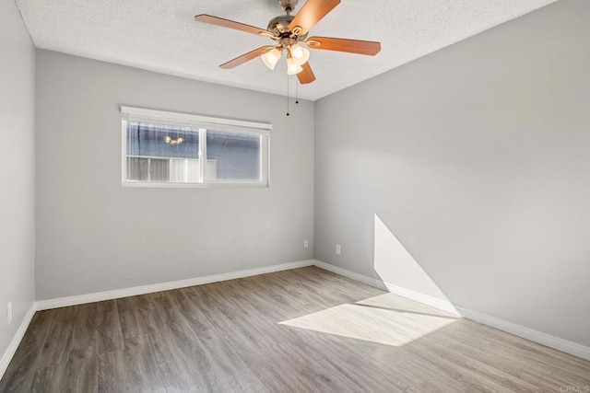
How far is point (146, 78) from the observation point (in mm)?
3424

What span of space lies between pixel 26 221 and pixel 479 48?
4131 mm

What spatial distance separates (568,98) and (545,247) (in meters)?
1.09

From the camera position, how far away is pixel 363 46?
2047 mm

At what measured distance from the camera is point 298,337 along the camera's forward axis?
2457 millimetres

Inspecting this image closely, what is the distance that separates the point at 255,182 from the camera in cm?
427

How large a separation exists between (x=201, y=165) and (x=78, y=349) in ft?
7.32

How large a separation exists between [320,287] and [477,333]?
1.65 m

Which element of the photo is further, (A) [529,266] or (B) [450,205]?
(B) [450,205]

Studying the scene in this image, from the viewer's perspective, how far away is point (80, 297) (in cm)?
311

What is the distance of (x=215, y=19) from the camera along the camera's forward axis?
188cm

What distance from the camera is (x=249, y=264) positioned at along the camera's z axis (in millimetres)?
4141

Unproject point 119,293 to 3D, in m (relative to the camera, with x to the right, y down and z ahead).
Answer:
(-1.87, 1.03, 3.29)

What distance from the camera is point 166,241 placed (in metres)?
3.57

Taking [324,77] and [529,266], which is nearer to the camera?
[529,266]

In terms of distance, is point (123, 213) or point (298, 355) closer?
point (298, 355)

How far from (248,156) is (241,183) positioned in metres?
0.40

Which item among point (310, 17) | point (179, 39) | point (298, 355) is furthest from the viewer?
point (179, 39)

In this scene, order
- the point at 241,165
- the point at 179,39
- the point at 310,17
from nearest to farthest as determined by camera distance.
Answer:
the point at 310,17
the point at 179,39
the point at 241,165

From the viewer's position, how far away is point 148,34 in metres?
2.64

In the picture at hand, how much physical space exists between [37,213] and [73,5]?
6.14 feet

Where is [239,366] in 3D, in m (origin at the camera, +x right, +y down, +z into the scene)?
(-0.37, 1.14, 2.05)

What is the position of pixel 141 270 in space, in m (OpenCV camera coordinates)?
(-1.71, 0.82, 3.43)
